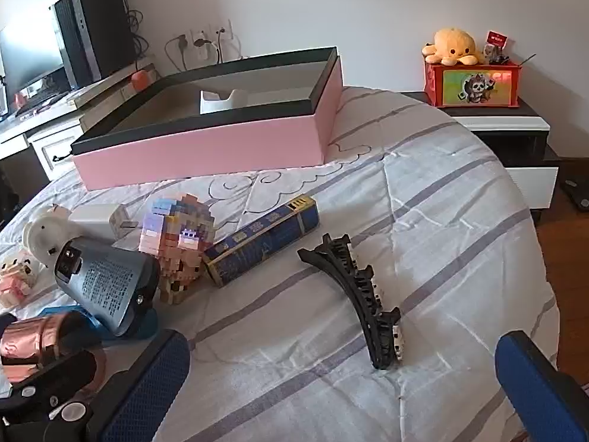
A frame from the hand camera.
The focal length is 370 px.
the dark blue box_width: 24 millimetres.
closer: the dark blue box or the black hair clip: The black hair clip.
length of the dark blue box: 80 millimetres.
